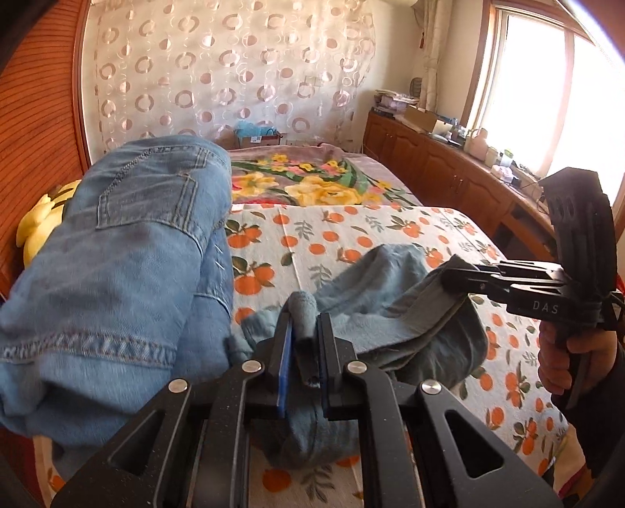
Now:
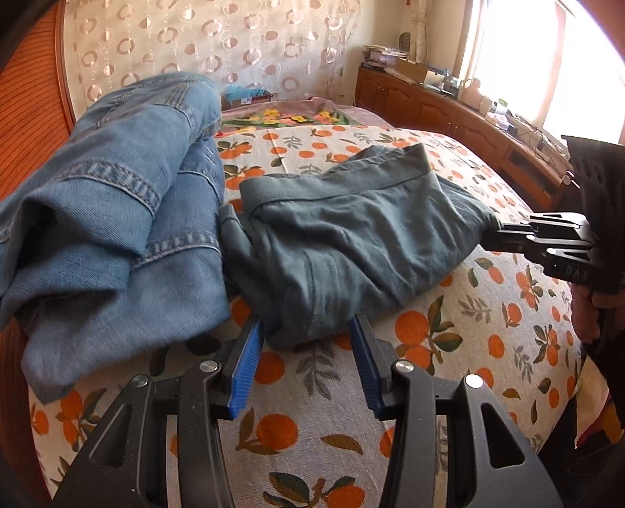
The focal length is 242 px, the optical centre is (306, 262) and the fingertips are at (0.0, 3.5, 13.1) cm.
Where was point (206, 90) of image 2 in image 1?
[217, 177]
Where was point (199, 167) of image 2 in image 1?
[209, 285]
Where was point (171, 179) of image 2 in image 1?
[184, 322]
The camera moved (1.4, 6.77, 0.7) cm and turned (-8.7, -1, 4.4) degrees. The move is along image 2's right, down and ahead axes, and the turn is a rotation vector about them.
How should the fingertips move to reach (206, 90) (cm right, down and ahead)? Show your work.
Same point in image 1: (217, 177)
Lens distortion: too large to triangulate
Depth by eye ≈ 14.8 cm
Right of the camera ≈ -8.3 cm
Down from the camera ≈ -14.1 cm
From the fingertips = (right, down, depth) - fingertips = (-8.3, -14.1, 14.8) - (0.0, 3.5, 13.1) = (-8.3, -17.6, 1.7) cm
Would closing now pinch that exact spot? no
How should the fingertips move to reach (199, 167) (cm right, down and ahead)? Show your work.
Same point in image 1: (209, 285)
Lens distortion: too large to triangulate
Depth by eye ≈ 15.0 cm
Right of the camera ≈ -7.6 cm
Down from the camera ≈ -6.7 cm
From the fingertips = (right, down, depth) - fingertips = (-7.6, -6.7, 15.0) - (0.0, 3.5, 13.1) = (-7.6, -10.2, 1.9) cm
Would closing now pinch that exact spot? no
